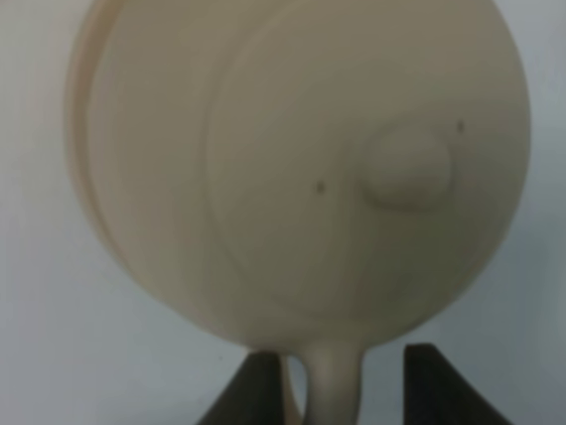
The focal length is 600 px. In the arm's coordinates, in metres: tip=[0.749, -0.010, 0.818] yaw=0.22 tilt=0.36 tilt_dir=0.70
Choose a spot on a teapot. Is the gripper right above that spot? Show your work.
Teapot: pixel (298, 152)
Spot straight below the gripper: (331, 371)
Error right in the image ≈ -0.004 m
Error up in the image ≈ 0.042 m
Image right, in the arm's axes = (cos(yaw), sin(yaw)) = (cos(0.22), sin(0.22)) = (0.976, 0.218)
Image up, in the arm's axes = (-sin(yaw), cos(yaw)) = (-0.218, 0.976)
Move = error right × image right + error up × image up = -0.004 × (0.976, 0.218) + 0.042 × (-0.218, 0.976) = (-0.013, 0.040) m
New position = tip + move = (0.749, -0.010) + (-0.013, 0.040) = (0.736, 0.030) m
Distance to move = √((-0.013)² + 0.040²) = 0.042 m
Lined up (within 0.02 m)? 0.042 ≥ 0.02, so no
